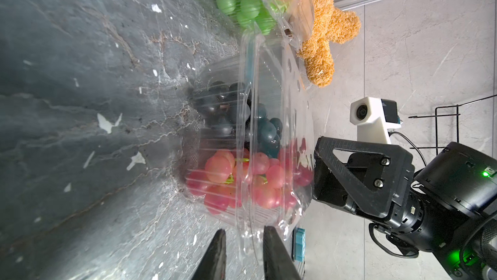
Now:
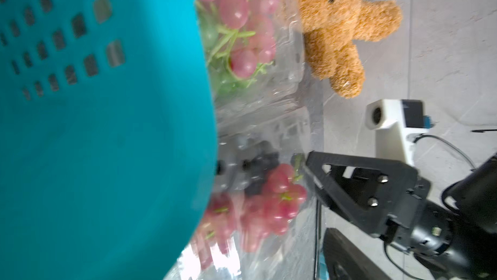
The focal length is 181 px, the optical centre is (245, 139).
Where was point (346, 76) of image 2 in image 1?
[321, 66]
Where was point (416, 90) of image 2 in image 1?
[369, 87]
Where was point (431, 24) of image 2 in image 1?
[378, 37]
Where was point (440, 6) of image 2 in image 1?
[383, 24]
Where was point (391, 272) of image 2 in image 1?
[355, 249]
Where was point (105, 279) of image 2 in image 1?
moved
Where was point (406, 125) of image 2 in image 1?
moved
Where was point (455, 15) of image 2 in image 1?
[393, 32]
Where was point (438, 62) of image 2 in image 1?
[384, 65]
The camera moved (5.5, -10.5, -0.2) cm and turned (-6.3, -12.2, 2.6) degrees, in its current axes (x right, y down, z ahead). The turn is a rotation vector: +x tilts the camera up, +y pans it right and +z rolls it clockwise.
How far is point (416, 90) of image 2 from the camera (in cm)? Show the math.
Same point in image 1: (369, 87)
Lens distortion: small
Without the rotation = (369, 87) rotated by (6.3, 12.2, -2.6) degrees = (441, 43)
Disparity in y = 43 - 90 = -47 px
Pixels from centre = 43 - 139 = -96 px
Depth = (focal length * move down - pixels from centre * move ahead) / disparity = (181 * (-10.5) - (-96) * (-0.2)) / (-47) = (-1900.5 - 19.2) / (-47) = -1919.7 / (-47) = 40.8 cm
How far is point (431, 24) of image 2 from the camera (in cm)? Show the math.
Same point in image 1: (378, 37)
Lens distortion: small, but non-square pixels can throw off triangulation
Estimated depth: about 38.3 cm
